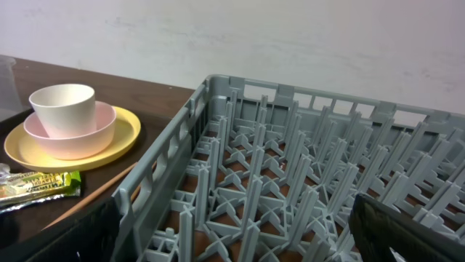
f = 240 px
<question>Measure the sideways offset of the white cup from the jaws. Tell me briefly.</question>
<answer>24.5 cm to the left or so.</answer>
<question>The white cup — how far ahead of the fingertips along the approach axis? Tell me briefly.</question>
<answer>Roughly 25.7 cm.</answer>
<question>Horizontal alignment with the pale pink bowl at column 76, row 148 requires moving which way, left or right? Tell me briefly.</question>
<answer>Left for the pale pink bowl.</answer>
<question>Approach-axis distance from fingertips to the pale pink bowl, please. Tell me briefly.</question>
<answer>21.2 cm forward.</answer>
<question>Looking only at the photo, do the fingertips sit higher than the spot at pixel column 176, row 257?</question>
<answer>Yes.</answer>
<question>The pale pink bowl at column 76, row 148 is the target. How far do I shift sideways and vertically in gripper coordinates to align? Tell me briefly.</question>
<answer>You'd move 21.5 cm to the left and 8.6 cm down.</answer>
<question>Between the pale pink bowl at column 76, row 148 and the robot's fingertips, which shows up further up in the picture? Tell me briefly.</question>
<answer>The pale pink bowl at column 76, row 148 is further up in the picture.</answer>
